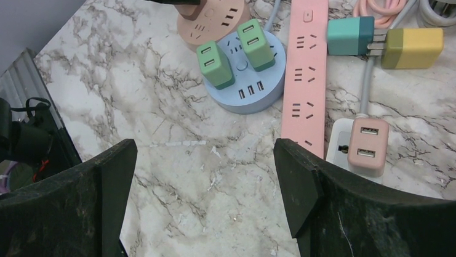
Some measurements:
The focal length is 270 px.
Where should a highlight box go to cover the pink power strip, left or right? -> Right.
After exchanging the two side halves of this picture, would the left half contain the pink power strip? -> Yes.
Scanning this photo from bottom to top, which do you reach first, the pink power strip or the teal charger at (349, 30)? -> The pink power strip.
